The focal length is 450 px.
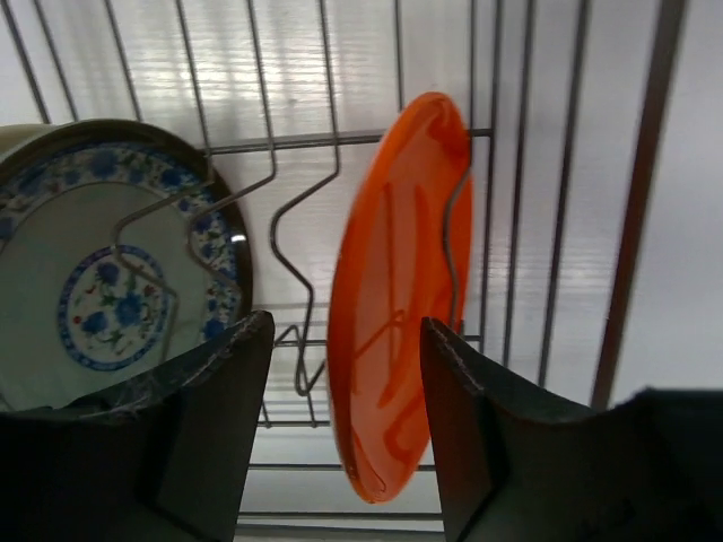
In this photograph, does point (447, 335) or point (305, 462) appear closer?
point (447, 335)

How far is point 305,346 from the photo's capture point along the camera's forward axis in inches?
10.89

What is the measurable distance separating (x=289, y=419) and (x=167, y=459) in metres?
0.246

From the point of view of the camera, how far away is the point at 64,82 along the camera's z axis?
8.71 inches

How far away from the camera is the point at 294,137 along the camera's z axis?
225 millimetres

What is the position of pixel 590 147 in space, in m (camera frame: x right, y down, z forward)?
(0.113, -0.063, 0.219)

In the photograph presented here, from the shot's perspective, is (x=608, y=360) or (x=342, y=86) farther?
(x=608, y=360)

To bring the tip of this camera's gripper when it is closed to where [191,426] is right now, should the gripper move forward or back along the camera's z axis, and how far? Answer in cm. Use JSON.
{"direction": "back", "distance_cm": 6.6}

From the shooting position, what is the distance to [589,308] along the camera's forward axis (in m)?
0.257

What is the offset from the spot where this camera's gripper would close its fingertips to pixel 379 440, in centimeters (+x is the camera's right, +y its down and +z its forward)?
(1.2, 4.0, 0.2)

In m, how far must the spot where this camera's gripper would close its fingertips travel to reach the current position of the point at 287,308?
0.125

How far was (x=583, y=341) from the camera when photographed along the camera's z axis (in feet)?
0.877

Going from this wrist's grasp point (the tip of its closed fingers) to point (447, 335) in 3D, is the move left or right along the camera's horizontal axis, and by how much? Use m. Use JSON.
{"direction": "right", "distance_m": 0.030}

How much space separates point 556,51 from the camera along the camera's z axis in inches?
7.91

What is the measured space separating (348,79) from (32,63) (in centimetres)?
15.8

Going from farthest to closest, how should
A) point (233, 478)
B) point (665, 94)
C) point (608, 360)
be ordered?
point (608, 360) → point (665, 94) → point (233, 478)

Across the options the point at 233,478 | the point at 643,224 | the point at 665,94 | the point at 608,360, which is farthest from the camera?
the point at 608,360

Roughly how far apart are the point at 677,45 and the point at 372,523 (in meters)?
0.364

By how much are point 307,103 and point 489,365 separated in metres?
0.168

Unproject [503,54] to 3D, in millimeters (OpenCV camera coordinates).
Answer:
(65, -101, 202)

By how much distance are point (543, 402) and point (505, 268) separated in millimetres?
182

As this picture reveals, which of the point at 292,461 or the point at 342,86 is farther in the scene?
the point at 292,461

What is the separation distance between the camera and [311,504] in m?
0.347

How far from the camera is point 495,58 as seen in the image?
20.3 centimetres

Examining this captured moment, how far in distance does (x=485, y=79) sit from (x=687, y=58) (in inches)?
3.55

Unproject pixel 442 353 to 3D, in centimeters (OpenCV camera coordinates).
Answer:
(2.0, 1.9, 10.8)

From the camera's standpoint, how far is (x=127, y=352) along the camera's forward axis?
17.0 centimetres
